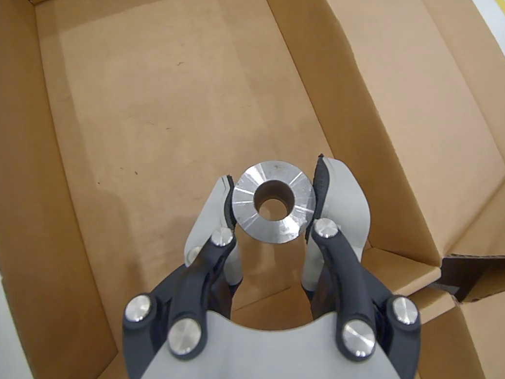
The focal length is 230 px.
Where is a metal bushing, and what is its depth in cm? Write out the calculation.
Location: (270, 227)
Opposite edges: (273, 160), (273, 243)
Apparent span = 243 - 160 = 83 px
Real span ≈ 3.9 cm
Depth = focal length × real span / apparent span = 230 × 3.9 / 83 = 10.8 cm
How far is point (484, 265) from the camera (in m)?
0.118
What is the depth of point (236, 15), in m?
0.204
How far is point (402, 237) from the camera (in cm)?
14.5
